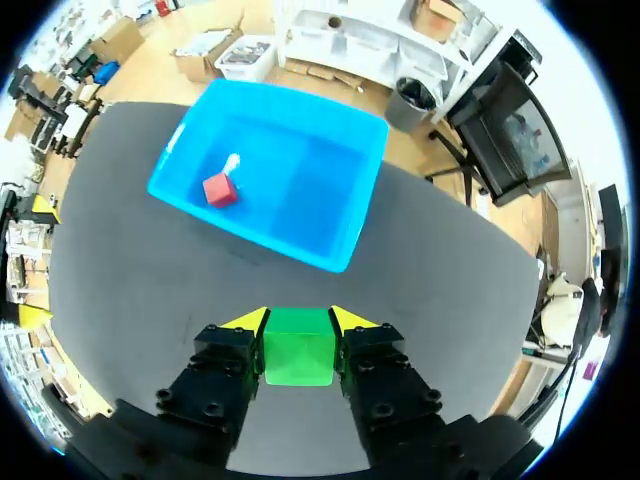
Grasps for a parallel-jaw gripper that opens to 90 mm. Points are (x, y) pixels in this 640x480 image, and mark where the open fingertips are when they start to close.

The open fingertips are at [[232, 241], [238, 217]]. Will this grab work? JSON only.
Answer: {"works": true}

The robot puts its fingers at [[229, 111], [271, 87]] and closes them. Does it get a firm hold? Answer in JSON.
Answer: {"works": false, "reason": "off_balance"}

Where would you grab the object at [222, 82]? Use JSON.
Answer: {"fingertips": [[227, 242], [238, 215]]}

